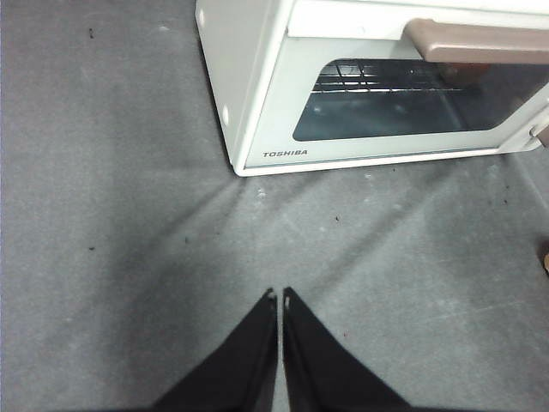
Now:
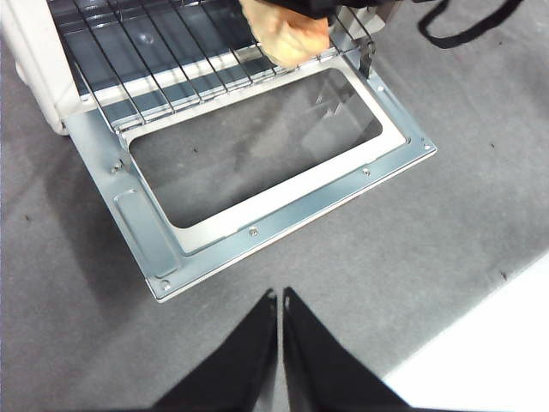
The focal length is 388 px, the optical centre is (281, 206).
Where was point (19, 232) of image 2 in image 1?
[176, 251]
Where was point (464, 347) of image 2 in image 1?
out of view
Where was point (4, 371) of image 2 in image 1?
[130, 381]
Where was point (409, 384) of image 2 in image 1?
out of view
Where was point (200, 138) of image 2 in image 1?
[343, 209]
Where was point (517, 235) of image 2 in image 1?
out of view
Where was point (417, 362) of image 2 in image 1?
out of view
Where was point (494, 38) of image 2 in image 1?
out of view
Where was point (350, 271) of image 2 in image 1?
[469, 388]
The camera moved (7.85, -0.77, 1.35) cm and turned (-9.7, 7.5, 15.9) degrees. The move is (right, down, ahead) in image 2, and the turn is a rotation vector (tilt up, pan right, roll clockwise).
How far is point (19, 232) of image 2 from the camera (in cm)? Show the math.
Match in image 1: (176, 251)
Lens distortion: small
Corrected for the turn = (176, 251) rotated by (9.7, -7.5, -15.9) degrees = (129, 221)
Shift in x = 129 - 19 = 110 px
Pixels from centre = 129 - 281 = -152 px
Depth = (focal length * move right - pixels from centre * move ahead) / shift = (388 * 7.85 - (-152) * 1.35) / 110 = (3045.8 - (-205.2)) / 110 = 3251 / 110 = 29.6 cm
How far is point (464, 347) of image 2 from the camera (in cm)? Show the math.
Match in image 1: out of view, so can't triangulate
Depth ~ 34.9 cm
